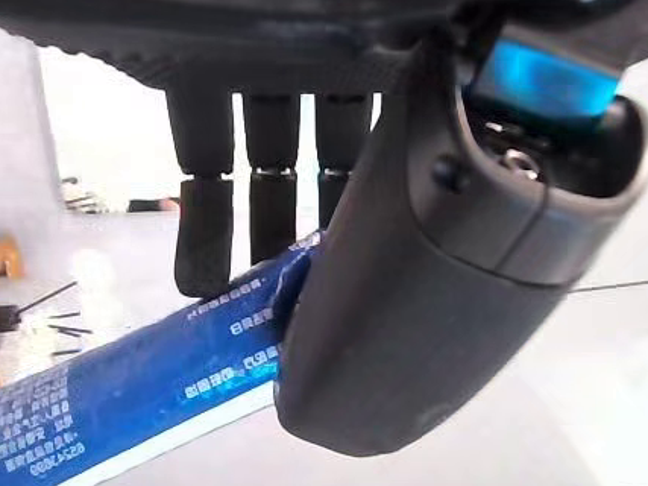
In terms of distance from the camera, does the surface at (185, 313) exceed the surface at (522, 110)? True or false?

true

Which is closer to the camera if you compare the surface at (337, 242) and the surface at (146, 222)?

the surface at (337, 242)

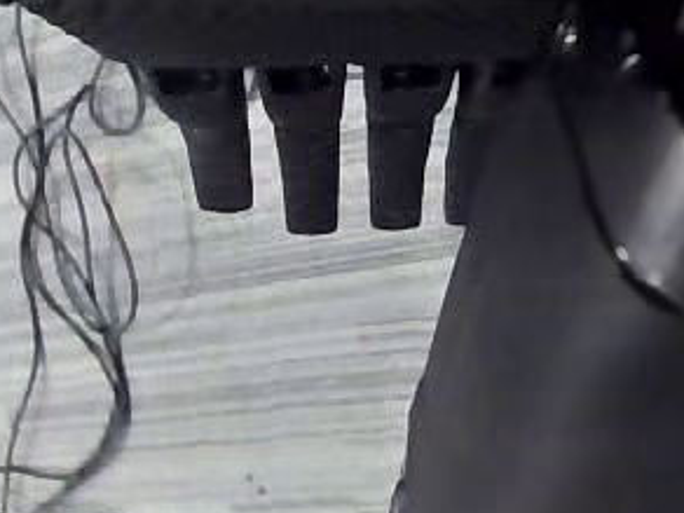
In terms of distance from the camera, does the surface at (427, 305) exceed the surface at (493, 446)? True or false?

true

Which is closer to the camera if you compare the surface at (380, 296) and the surface at (488, 55)?

the surface at (488, 55)

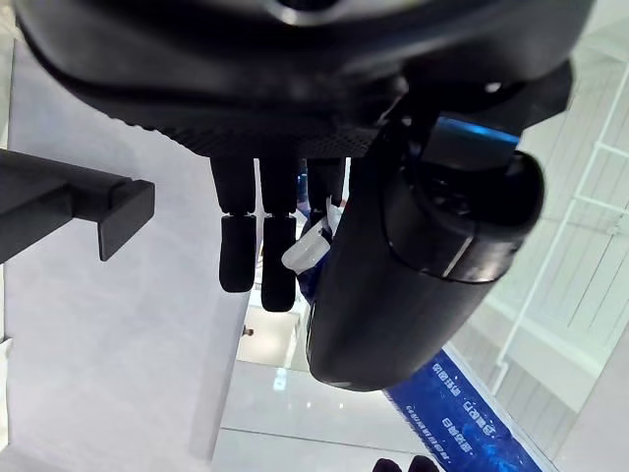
In terms of distance from the camera, does the surface at (147, 346) exceed the surface at (345, 147)? True or false?

true

Which is closer to the camera if you compare the surface at (275, 371) and the surface at (541, 37)?

the surface at (541, 37)

